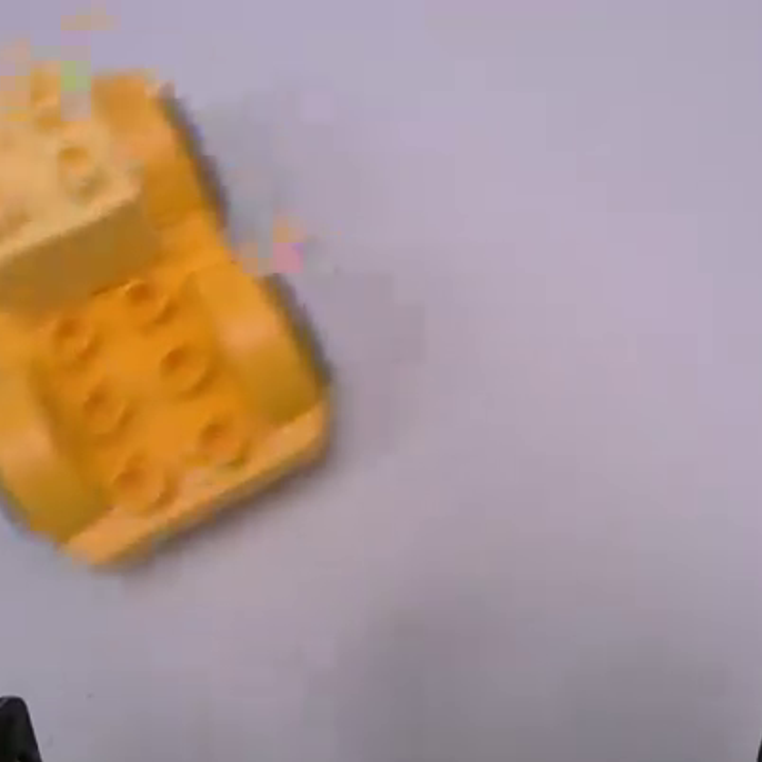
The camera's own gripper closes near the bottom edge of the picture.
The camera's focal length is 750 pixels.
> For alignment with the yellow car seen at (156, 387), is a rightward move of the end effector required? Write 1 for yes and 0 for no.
0
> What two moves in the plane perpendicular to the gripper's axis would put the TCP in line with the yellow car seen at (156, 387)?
0.044 m left; 0.027 m up
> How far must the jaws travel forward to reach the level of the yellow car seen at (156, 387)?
0.056 m
